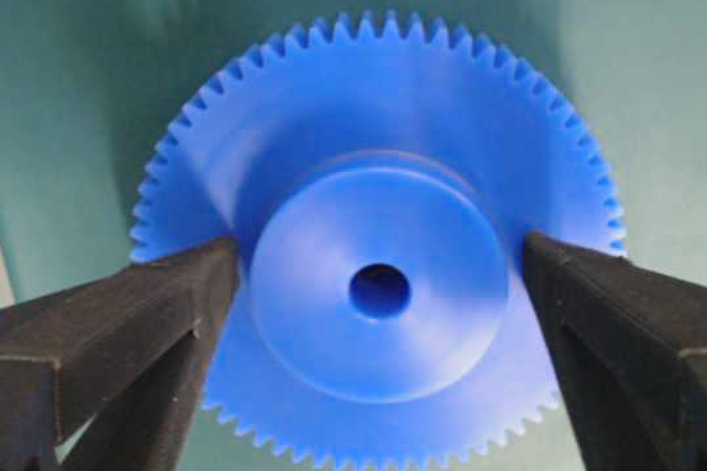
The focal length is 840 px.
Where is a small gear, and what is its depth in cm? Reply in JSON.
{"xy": [381, 253], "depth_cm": 16.2}
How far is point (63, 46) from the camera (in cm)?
17.4
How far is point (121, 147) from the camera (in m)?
0.182
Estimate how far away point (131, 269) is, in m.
0.136
